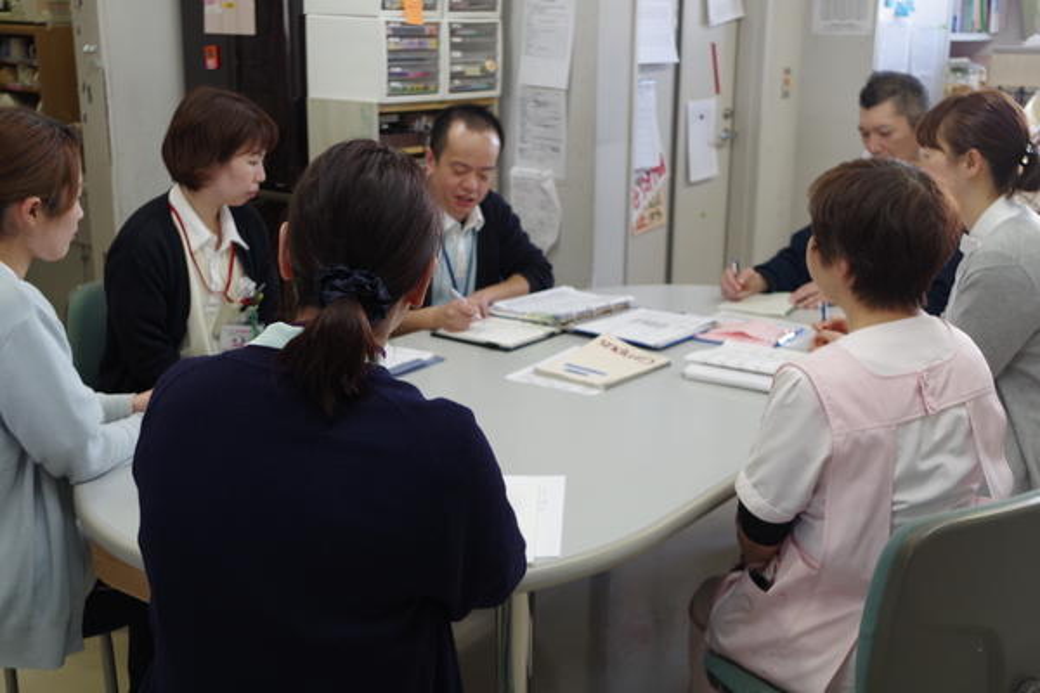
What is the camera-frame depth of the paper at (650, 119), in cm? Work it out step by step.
Opposite edges: (648, 79), (648, 170)
Physical span across the line of sight ≈ 32.3 cm
Span in the image = 170 - 79 = 91 px
Focal length ≈ 1130 px
Depth = focal length * physical span / span in the image = 1130 * 32.3 / 91 = 401.1 cm
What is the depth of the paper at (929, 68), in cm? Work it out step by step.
Opposite edges: (933, 24), (932, 102)
Physical span across the line of sight ≈ 29.5 cm
Span in the image = sqrt((933 - 932)^2 + (102 - 24)^2) = 78 px
Depth = focal length * physical span / span in the image = 1130 * 29.5 / 78 = 427.4 cm
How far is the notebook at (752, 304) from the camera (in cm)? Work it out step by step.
Opposite edges: (719, 305), (793, 305)
Physical span across the line of sight ≈ 19.0 cm
Span in the image = 793 - 719 = 74 px
Depth = focal length * physical span / span in the image = 1130 * 19.0 / 74 = 290.1 cm
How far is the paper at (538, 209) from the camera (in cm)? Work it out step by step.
Opposite edges: (528, 166), (546, 254)
Physical span across the line of sight ≈ 31.0 cm
Span in the image = sqrt((546 - 528)^2 + (254 - 166)^2) = 90 px
Depth = focal length * physical span / span in the image = 1130 * 31.0 / 90 = 389.2 cm
